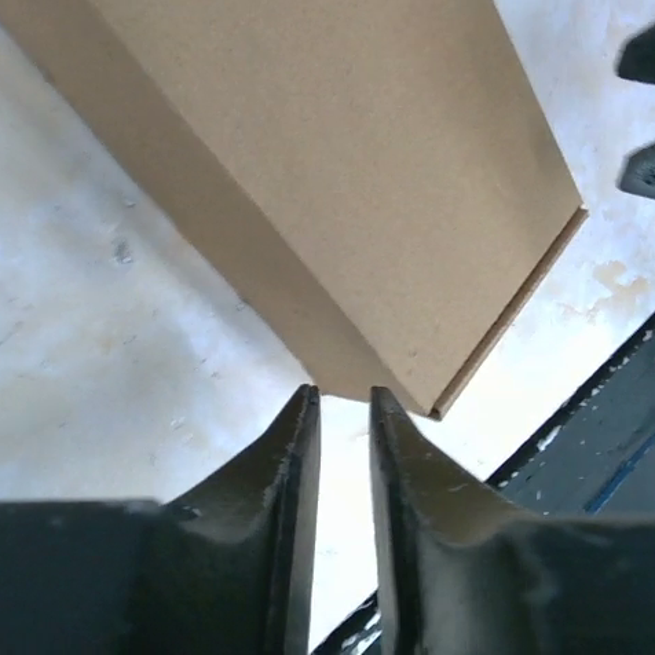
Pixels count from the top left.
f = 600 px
Estimate the straight-line distance from the gripper tips to the cardboard at (324, 125).
=> About 6.6 cm
